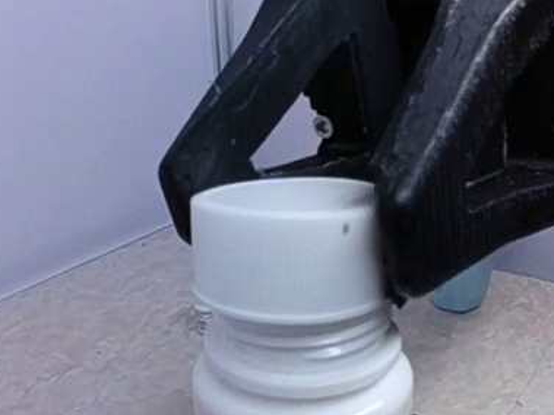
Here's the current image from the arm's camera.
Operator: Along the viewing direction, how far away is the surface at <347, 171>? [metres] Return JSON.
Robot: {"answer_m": 0.110}
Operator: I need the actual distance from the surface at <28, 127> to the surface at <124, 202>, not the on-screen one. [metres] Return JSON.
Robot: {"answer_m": 0.211}
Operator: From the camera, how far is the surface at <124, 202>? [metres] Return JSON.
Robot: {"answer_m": 0.820}
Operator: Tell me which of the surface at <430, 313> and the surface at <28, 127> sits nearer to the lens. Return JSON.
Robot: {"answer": "surface at <430, 313>"}
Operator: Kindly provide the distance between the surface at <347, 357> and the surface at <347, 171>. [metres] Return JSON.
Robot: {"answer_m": 0.055}
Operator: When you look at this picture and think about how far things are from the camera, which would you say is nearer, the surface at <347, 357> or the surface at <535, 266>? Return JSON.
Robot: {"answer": "surface at <347, 357>"}
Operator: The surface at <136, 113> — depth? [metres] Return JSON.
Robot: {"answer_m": 0.810}
